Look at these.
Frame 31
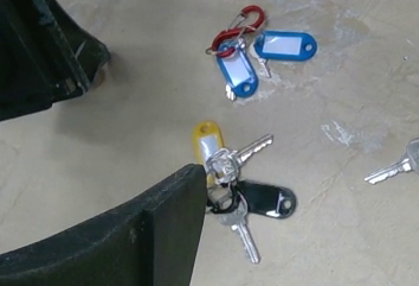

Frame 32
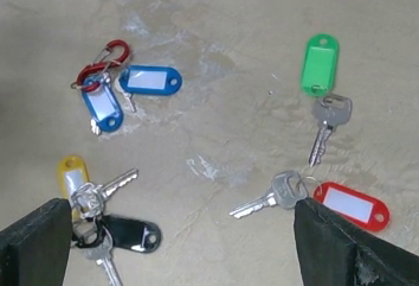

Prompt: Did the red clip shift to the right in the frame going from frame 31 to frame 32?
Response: No

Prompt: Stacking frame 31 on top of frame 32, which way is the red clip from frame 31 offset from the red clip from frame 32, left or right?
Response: Right

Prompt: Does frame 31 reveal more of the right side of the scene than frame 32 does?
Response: No

